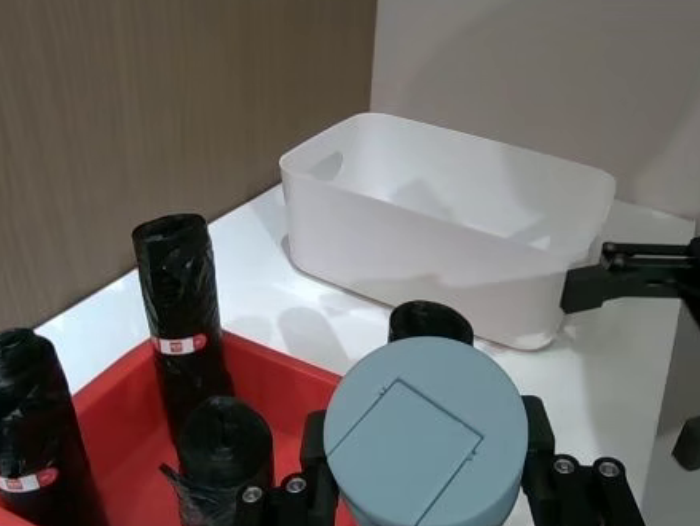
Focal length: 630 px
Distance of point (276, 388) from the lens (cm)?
44.6 cm.
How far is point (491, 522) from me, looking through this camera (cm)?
15.7 cm.
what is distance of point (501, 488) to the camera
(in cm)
15.4 cm.
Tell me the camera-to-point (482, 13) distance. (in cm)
80.5 cm.
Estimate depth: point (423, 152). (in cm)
70.0 cm.
